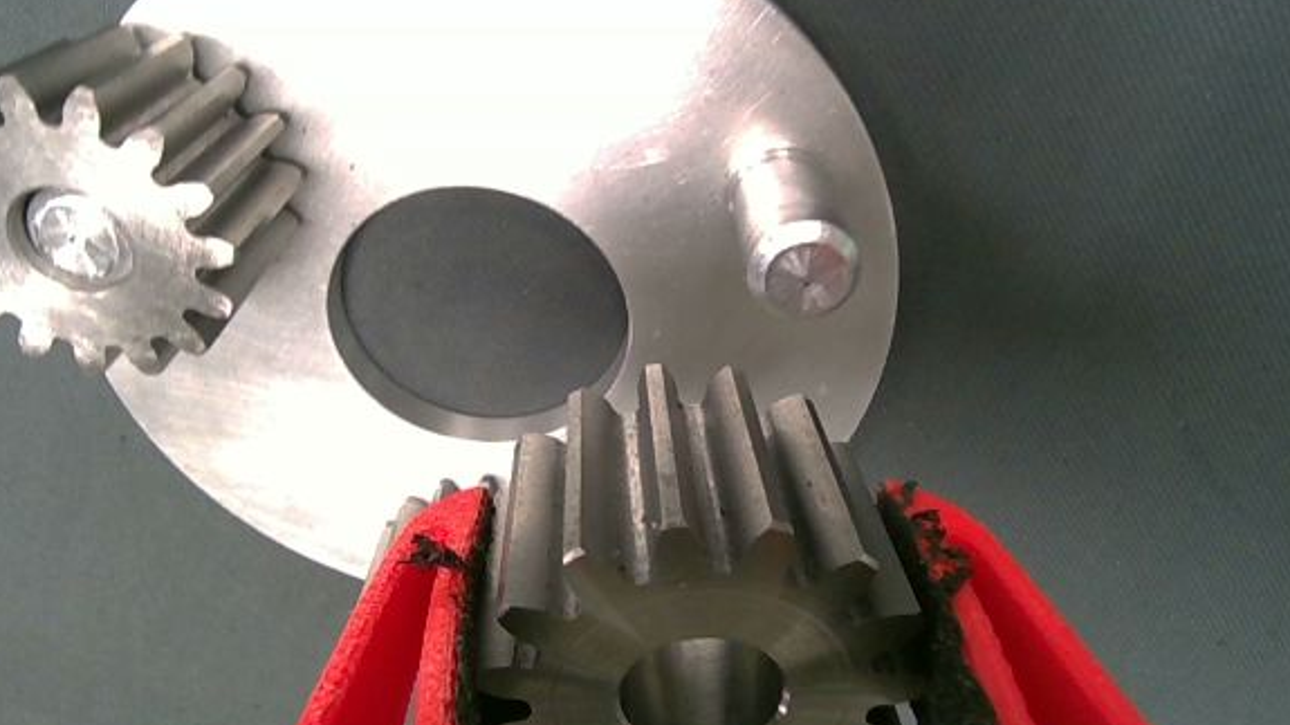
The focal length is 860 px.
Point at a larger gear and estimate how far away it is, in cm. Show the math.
Pixel: (701, 627)
Edge pixels: (493, 586), (918, 614)
Size in the image = √((918 - 493)² + (614 - 586)²) = 426 px
Physical size ≈ 3.7 cm
Distance from the camera = focal length × physical size / size in the image = 860 × 3.7 / 426 = 7.5 cm
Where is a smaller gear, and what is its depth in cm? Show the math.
Pixel: (102, 189)
Edge pixels: (42, 50), (172, 353)
Size in the image = √((172 - 42)² + (353 - 50)²) = 330 px
Physical size ≈ 4.2 cm
Distance from the camera = focal length × physical size / size in the image = 860 × 4.2 / 330 = 10.9 cm
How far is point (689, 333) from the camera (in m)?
0.147
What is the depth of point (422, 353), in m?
0.159
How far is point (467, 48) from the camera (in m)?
0.123
